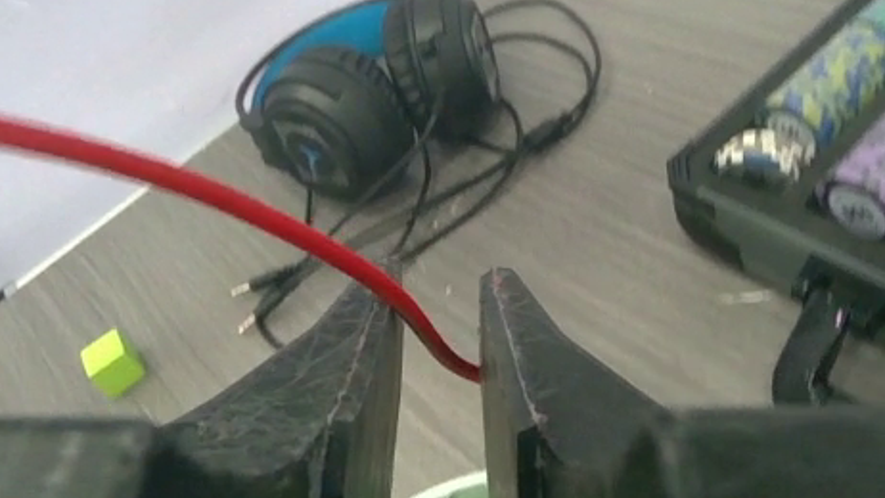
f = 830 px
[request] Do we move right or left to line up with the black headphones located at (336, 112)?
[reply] left
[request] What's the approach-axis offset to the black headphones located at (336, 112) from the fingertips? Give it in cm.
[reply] about 26.2 cm
